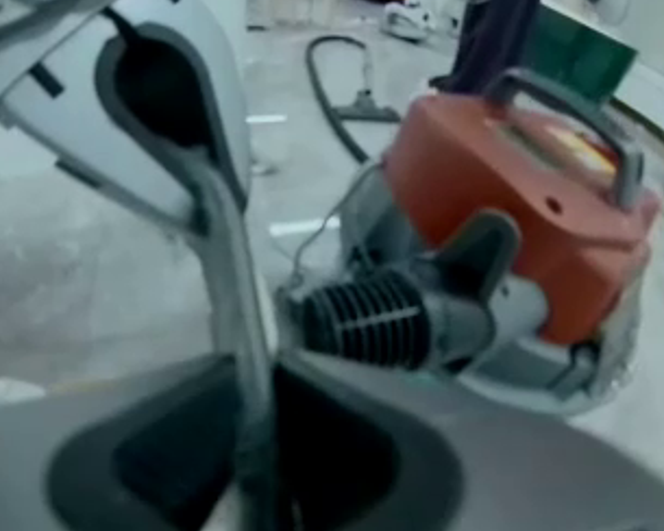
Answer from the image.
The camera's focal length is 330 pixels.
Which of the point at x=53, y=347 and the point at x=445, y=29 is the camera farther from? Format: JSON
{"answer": "point at x=445, y=29"}
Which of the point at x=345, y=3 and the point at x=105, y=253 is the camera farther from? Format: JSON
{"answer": "point at x=345, y=3"}
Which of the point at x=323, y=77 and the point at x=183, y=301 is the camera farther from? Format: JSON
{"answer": "point at x=323, y=77"}
